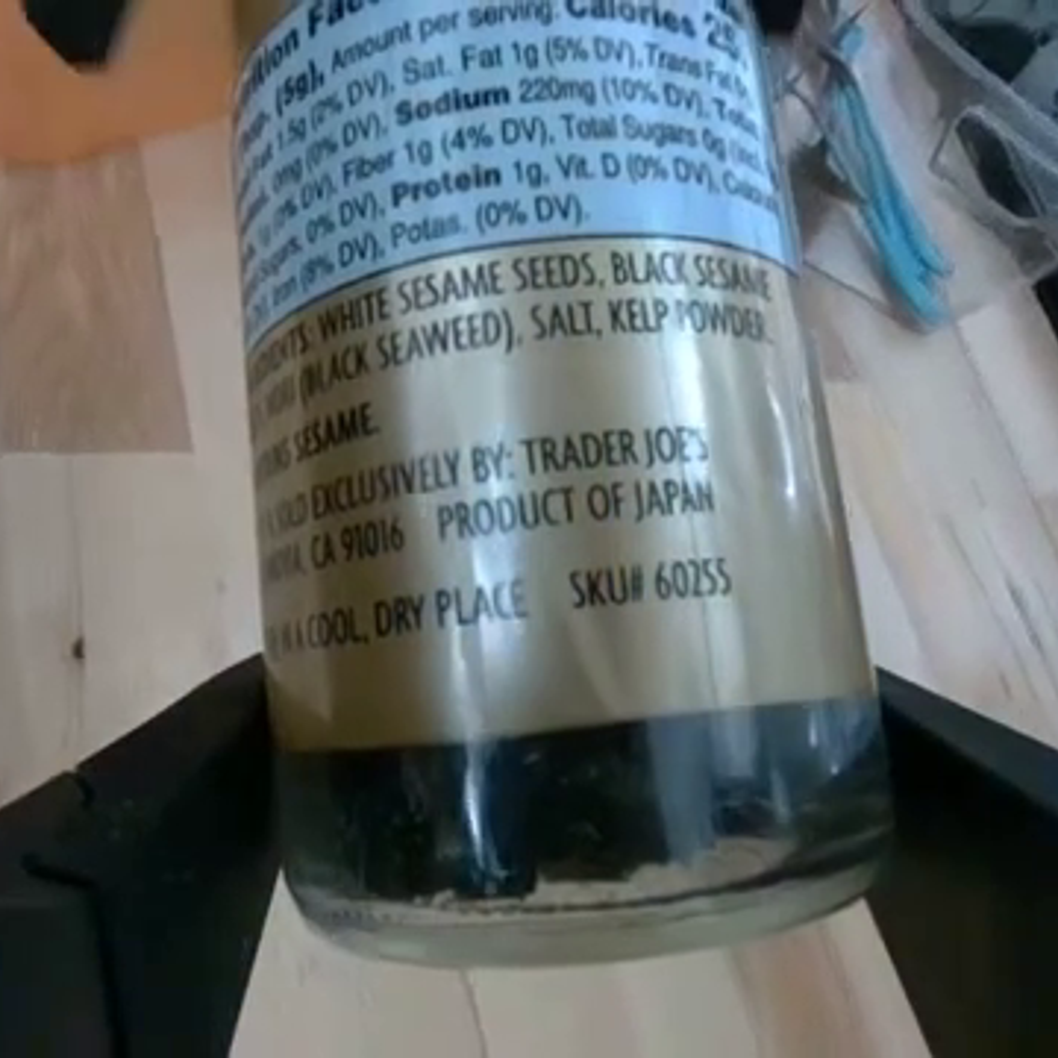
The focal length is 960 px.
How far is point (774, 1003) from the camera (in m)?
0.271
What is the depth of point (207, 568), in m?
0.237
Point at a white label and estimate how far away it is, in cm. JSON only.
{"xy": [456, 127], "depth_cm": 7.9}
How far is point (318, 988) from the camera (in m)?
0.213
